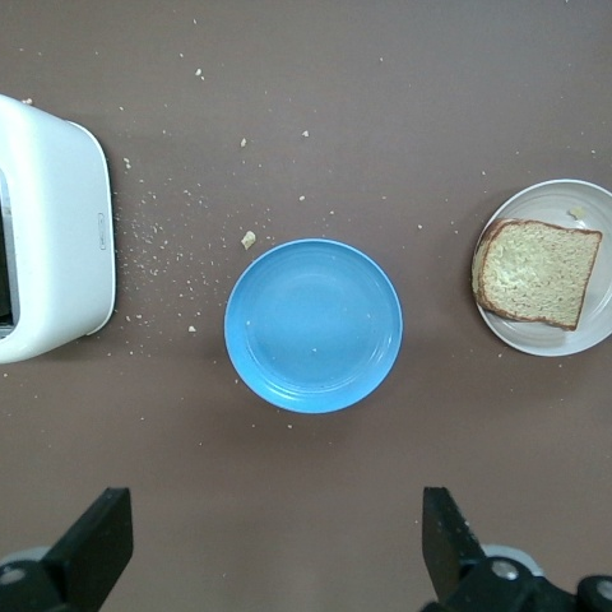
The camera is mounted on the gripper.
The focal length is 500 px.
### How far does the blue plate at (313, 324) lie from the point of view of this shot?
22.4 inches

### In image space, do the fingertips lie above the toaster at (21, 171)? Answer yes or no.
no

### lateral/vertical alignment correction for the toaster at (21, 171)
left by 8.5 inches, up by 6.0 inches

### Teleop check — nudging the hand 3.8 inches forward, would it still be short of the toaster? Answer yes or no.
yes

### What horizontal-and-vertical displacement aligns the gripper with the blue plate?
right by 0.5 inches, up by 0.5 inches

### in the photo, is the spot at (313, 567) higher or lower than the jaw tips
lower

